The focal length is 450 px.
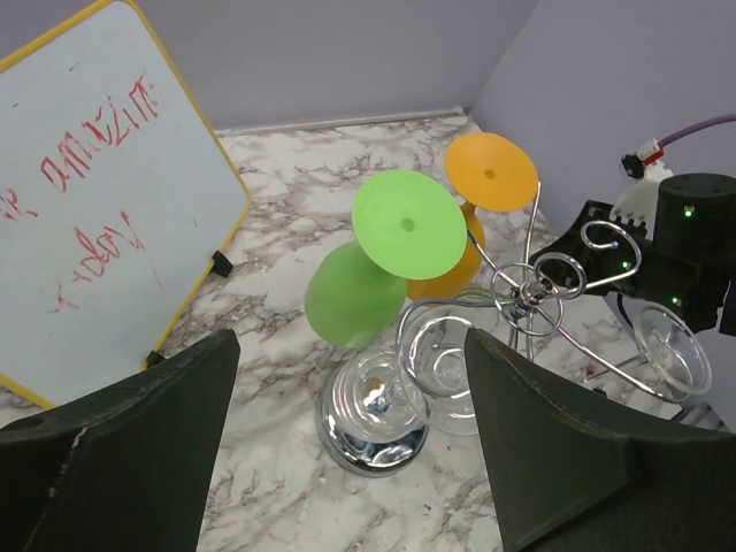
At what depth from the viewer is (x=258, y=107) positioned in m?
0.724

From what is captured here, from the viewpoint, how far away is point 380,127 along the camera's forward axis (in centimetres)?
86.4

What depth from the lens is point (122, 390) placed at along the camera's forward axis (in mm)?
94

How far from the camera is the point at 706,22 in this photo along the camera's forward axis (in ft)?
2.096

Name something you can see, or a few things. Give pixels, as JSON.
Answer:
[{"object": "clear glass", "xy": [444, 366]}]

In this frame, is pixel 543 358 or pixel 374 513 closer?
pixel 374 513

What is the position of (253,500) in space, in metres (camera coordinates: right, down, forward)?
(-0.126, 0.233, 0.475)

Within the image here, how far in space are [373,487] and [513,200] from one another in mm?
371

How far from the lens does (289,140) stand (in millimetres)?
761

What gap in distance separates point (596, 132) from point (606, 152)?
4.1 centimetres

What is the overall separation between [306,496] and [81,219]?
0.364 m

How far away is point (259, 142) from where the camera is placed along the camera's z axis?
2.411ft

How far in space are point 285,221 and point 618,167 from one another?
0.592 metres

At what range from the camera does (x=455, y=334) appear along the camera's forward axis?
0.248 m

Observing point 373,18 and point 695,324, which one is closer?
point 695,324

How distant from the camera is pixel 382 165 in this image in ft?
2.656

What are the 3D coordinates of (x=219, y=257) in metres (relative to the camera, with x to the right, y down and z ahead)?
(-0.193, -0.031, 0.567)

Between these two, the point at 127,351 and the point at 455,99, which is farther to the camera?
the point at 455,99
